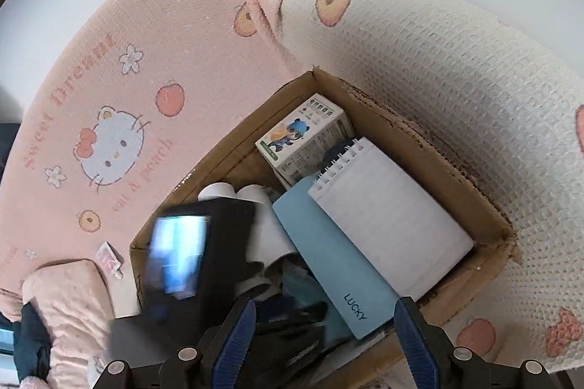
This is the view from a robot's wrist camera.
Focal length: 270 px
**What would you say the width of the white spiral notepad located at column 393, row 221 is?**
6.8 cm

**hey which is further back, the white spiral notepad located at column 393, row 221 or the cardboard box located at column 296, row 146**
The cardboard box

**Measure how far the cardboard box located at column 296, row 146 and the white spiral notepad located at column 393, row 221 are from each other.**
10.8 cm

